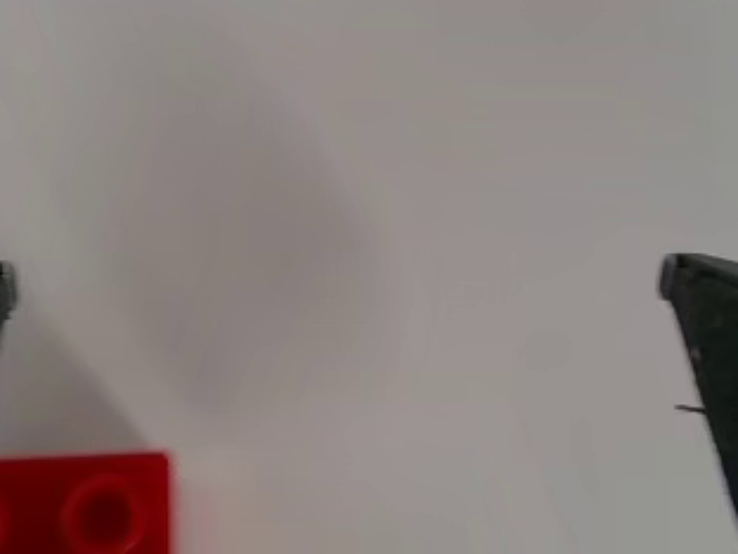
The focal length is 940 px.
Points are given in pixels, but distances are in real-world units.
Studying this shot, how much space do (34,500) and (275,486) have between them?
4.0 cm

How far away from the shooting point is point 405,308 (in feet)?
0.504

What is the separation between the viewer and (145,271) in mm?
150

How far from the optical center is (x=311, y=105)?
0.163 meters

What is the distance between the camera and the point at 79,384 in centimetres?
14.3

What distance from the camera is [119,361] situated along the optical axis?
0.475 feet

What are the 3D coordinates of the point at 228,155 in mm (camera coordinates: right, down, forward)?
(-24, -21, 158)

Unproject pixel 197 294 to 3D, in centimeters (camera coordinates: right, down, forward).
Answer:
(-2.8, 0.3, 15.0)

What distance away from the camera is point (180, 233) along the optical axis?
0.500 feet

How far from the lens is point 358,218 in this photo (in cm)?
15.8

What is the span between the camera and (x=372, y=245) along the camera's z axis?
0.157 m

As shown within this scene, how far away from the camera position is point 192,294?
0.492ft

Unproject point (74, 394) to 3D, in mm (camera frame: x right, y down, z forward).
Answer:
(-45, 18, 142)
